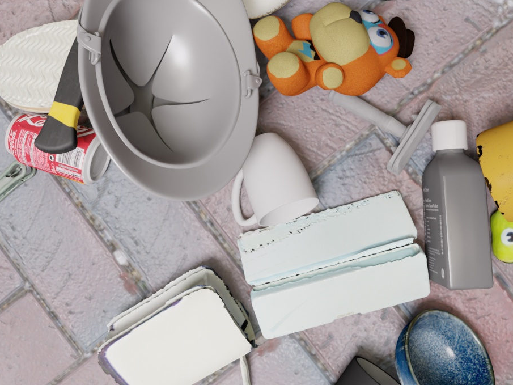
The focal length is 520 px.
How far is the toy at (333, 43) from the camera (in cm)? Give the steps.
Opposite edges: (254, 40), (414, 40)
True span ≈ 17.4 cm
Span in pixels = 414 − 254 = 160 px
Distance = focal length × true span / span in pixels = 520 × 17.4 / 160 = 56.5 cm
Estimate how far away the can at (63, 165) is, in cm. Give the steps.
Opposite edges: (5, 132), (109, 163)
True span ≈ 12.6 cm
Span in pixels = √((109 − 5)² + (163 − 132)²) = 109 px
Distance = focal length × true span / span in pixels = 520 × 12.6 / 109 = 60.1 cm
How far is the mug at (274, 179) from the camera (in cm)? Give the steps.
Opposite edges: (272, 132), (272, 226)
True span ≈ 10.6 cm
Span in pixels = 226 − 132 = 94 px
Distance = focal length × true span / span in pixels = 520 × 10.6 / 94 = 58.6 cm
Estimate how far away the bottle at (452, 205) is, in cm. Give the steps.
Opposite edges: (451, 120), (460, 289)
True span ≈ 18.2 cm
Span in pixels = √((460 − 451)² + (289 − 120)²) = 169 px
Distance = focal length × true span / span in pixels = 520 × 18.2 / 169 = 56.0 cm
